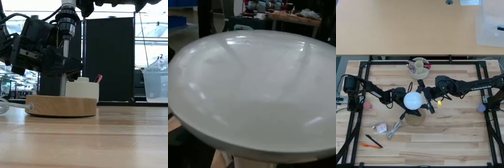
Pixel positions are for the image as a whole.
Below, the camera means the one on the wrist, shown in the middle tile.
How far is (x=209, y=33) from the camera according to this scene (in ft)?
1.659

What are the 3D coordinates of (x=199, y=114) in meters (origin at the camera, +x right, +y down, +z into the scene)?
(-0.021, 0.012, 0.060)

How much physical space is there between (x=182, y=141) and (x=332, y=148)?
2.19 inches

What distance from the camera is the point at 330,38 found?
25.3cm

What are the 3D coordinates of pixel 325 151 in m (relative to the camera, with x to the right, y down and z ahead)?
(0.026, 0.024, 0.053)

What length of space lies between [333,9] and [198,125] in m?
0.281

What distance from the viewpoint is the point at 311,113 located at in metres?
0.062

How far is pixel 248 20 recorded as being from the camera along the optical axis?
2.252 meters

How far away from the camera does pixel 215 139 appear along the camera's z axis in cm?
5.5

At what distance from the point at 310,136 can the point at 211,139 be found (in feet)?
0.120

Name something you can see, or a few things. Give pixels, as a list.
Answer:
- lightbulb (270, 93)

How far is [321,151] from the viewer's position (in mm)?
53

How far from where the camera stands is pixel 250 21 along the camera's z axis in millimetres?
2248

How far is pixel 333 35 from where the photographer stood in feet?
0.811
